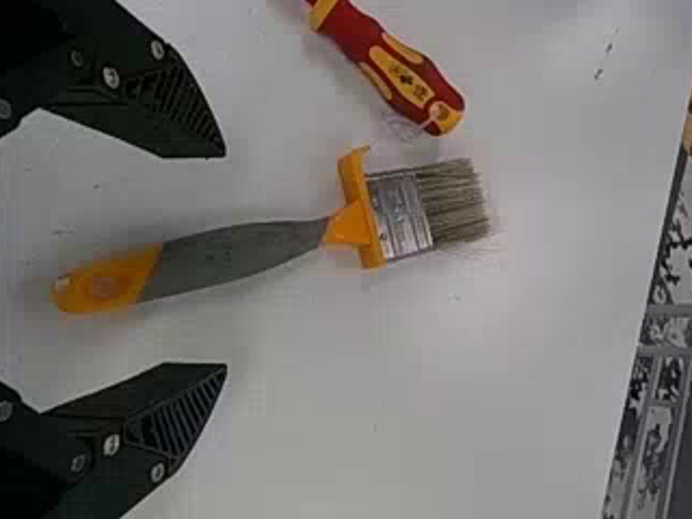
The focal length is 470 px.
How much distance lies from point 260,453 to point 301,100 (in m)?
0.180

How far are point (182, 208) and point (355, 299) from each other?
0.099 metres

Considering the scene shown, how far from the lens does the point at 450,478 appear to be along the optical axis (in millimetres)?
274

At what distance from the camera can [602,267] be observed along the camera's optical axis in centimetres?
36.8

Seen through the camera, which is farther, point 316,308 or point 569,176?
point 569,176

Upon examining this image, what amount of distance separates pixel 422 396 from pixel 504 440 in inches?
2.89

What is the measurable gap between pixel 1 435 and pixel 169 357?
10.6 centimetres

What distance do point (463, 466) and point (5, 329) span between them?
0.240 m

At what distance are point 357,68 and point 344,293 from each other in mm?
130

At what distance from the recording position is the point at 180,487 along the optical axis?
207mm

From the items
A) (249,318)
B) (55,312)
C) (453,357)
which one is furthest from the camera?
(453,357)

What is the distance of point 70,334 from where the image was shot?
0.641 ft

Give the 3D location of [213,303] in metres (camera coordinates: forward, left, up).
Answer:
(0.222, 0.060, -0.020)

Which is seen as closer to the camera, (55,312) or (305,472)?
(55,312)

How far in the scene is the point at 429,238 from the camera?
263 mm

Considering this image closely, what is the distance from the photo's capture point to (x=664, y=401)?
1.703 m

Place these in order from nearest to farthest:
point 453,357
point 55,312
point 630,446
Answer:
point 55,312, point 453,357, point 630,446

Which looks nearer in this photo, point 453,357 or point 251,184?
point 251,184

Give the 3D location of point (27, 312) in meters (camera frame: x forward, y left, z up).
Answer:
(0.190, 0.121, -0.020)

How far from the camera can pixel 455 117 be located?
268 millimetres

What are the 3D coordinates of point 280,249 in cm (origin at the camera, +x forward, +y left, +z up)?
(22.2, 3.0, 0.5)

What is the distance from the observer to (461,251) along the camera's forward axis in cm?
29.8

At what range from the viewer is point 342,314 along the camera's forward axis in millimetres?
253
